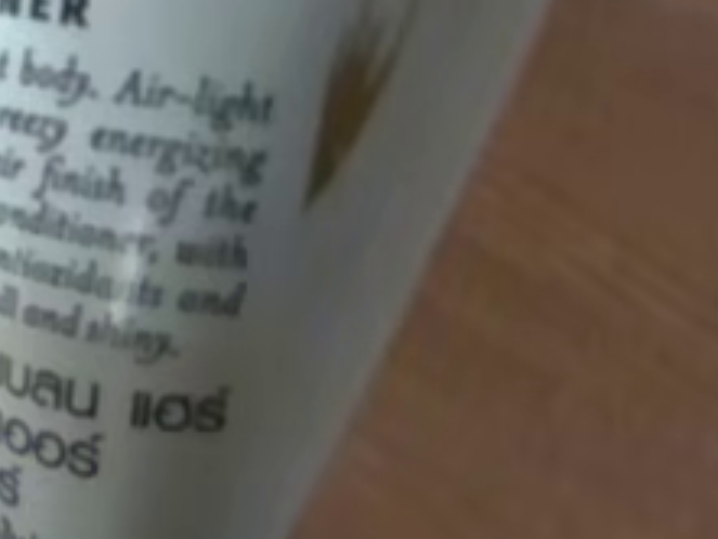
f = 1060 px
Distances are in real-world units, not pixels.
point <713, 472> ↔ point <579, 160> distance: 0.11 meters.
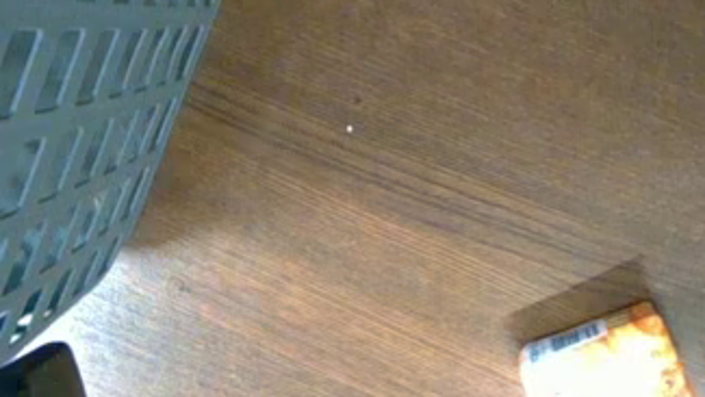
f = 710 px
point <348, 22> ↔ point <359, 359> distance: 0.18 meters.
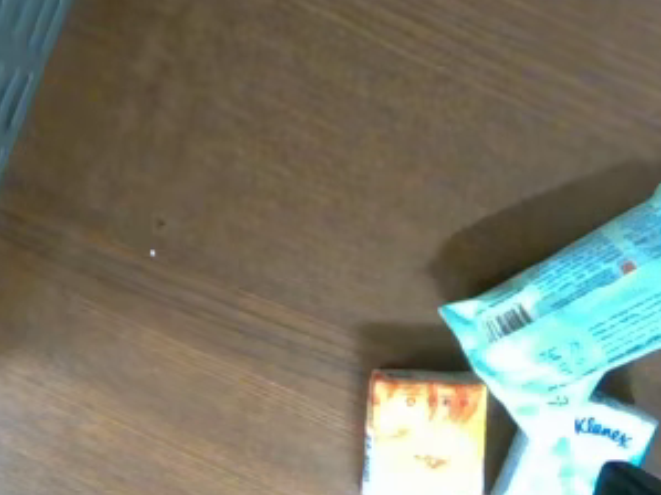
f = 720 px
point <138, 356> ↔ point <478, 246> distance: 0.18 meters.
